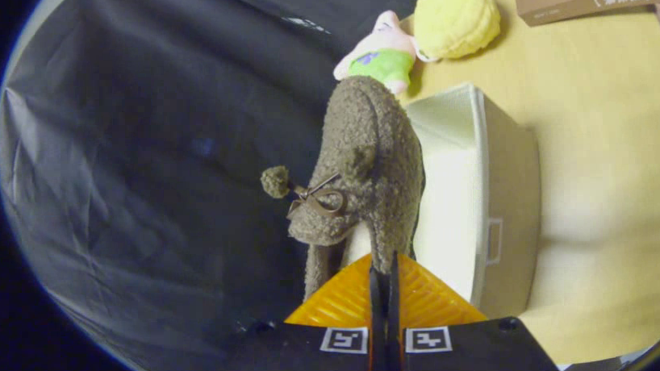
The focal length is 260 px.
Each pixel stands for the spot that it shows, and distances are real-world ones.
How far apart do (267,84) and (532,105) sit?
0.709 meters

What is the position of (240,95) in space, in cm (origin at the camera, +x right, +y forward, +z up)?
(-27.1, 69.2, 28.0)

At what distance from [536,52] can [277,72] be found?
28.30 inches

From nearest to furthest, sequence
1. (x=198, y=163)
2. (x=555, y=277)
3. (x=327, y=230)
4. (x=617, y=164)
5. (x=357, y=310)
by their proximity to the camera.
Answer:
(x=357, y=310)
(x=327, y=230)
(x=617, y=164)
(x=555, y=277)
(x=198, y=163)

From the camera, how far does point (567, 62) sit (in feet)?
0.664

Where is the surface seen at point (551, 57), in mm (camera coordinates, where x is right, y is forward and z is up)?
(294, 224, 197)

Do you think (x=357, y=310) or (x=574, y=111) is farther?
(x=574, y=111)

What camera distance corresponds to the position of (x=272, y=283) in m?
0.671

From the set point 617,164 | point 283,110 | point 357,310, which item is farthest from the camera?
point 283,110

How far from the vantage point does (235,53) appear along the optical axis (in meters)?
0.682

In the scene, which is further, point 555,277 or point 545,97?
point 545,97

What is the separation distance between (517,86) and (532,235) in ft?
0.775

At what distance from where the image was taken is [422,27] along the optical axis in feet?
1.108

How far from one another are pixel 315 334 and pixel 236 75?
2.574 ft

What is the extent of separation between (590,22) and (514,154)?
29.6cm

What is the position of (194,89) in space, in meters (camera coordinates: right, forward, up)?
(-0.388, 0.616, 0.275)

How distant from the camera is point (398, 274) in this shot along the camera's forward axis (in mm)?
114

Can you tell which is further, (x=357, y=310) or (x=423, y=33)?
(x=423, y=33)

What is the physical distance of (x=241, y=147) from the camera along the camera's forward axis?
0.695 metres

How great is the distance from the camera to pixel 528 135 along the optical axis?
0.225 m

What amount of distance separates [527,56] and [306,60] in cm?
69.5

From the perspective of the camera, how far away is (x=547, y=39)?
8.85 inches

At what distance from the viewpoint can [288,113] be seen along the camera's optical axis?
2.548ft
